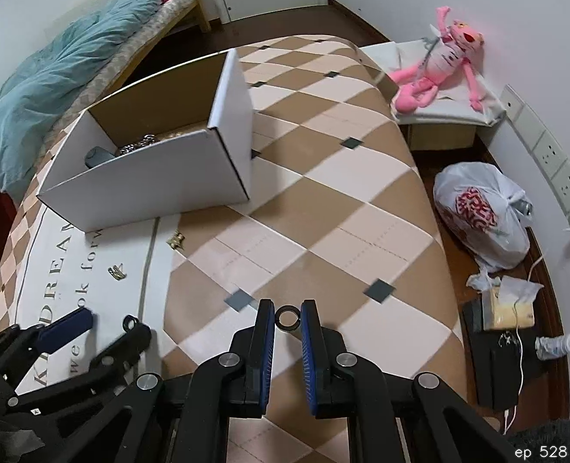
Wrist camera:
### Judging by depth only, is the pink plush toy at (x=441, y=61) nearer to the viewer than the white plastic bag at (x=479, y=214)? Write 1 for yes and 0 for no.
0

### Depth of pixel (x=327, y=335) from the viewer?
8.8 cm

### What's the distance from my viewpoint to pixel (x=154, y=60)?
162.1 cm

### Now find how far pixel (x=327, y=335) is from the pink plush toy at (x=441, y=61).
80.8 cm

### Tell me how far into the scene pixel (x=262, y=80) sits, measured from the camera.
27.7 cm

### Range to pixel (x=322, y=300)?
14.9 cm

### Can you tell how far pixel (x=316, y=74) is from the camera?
26.7 cm

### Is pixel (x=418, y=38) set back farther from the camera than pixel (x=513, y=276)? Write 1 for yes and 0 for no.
1

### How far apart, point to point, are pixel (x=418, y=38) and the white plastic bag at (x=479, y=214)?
82.4 cm

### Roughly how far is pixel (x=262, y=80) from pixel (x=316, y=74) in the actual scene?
6.3 cm

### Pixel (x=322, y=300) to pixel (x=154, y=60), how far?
229.3 cm

